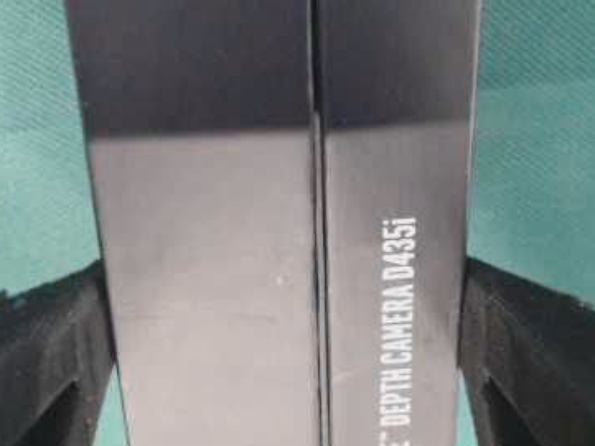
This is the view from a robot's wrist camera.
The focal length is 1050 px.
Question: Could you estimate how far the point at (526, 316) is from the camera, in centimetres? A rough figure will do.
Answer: Looks like 13 centimetres.

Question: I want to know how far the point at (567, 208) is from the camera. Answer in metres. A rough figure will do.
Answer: Its depth is about 0.26 metres.

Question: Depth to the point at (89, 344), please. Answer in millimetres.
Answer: 146 millimetres.

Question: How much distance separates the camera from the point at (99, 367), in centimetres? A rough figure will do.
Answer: It's about 15 centimetres away.

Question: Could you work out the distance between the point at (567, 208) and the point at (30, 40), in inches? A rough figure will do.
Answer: 5 inches or so.

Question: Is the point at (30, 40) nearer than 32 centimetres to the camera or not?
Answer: Yes.

